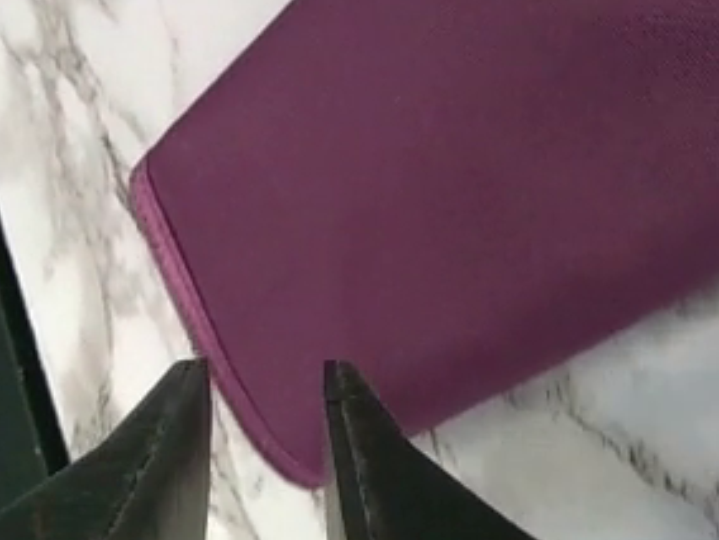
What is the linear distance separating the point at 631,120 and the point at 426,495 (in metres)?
0.082

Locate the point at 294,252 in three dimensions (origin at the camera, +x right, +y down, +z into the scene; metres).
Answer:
(-0.013, -0.004, 0.199)

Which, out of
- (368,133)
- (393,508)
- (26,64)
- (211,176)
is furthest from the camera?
(26,64)

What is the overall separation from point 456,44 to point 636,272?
48 millimetres

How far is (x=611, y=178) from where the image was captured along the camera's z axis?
6.23 inches

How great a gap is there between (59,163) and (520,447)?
161 millimetres

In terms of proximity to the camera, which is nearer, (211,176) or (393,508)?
(393,508)

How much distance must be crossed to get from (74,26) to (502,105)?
147 mm

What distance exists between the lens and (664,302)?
160 millimetres

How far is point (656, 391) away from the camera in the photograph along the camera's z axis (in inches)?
6.89

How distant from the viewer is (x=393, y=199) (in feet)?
0.604

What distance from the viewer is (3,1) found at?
0.287m

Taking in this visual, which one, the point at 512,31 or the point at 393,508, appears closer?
the point at 393,508

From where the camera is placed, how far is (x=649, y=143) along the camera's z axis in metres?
0.153

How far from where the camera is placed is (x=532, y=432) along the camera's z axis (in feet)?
0.636

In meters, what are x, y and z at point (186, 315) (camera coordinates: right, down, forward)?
(-0.038, 0.010, 0.216)

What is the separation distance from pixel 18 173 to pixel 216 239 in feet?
0.388

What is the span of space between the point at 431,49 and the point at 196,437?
0.082 metres

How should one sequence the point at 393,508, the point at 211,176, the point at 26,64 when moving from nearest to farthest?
the point at 393,508 < the point at 211,176 < the point at 26,64

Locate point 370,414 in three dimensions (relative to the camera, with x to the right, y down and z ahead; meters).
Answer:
(0.001, 0.017, 0.121)

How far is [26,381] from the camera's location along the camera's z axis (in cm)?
32.4

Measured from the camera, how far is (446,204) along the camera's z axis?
0.582ft

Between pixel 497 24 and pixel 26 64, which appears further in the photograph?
pixel 26 64
